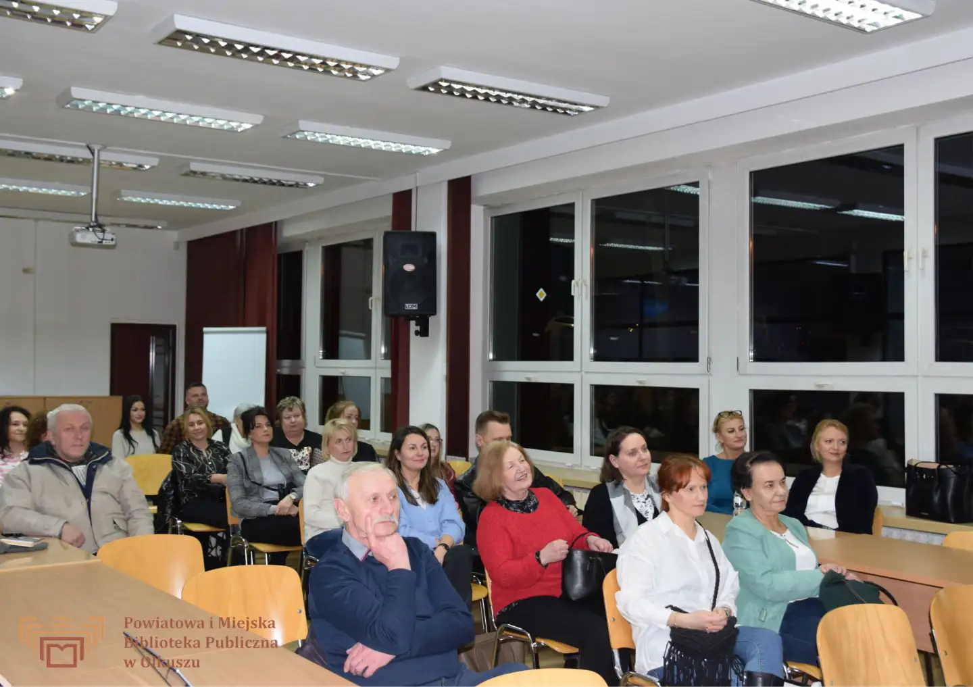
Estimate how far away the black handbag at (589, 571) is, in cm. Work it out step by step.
Endpoints: (590, 532), (571, 600)
Real size ≈ 27.8 cm
Apparent size = √((590 - 571)² + (600 - 532)²) = 71 px
Focal length ≈ 940 px
Distance from the camera = focal length · real size / apparent size = 940 · 27.8 / 71 = 368.1 cm
